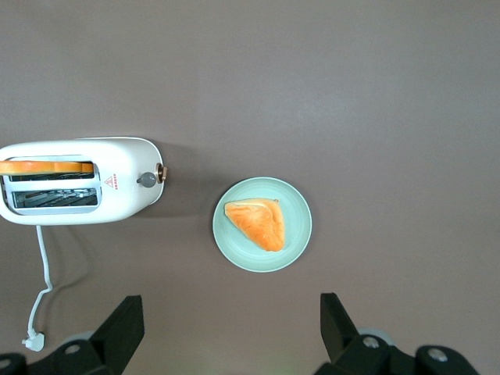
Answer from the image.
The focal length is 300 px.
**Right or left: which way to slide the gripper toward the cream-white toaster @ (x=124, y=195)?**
The lateral correction needed for the cream-white toaster @ (x=124, y=195) is to the left.

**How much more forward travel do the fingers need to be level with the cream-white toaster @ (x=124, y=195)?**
The fingertips would draw even with the cream-white toaster @ (x=124, y=195) after a forward move of 0.302 metres.

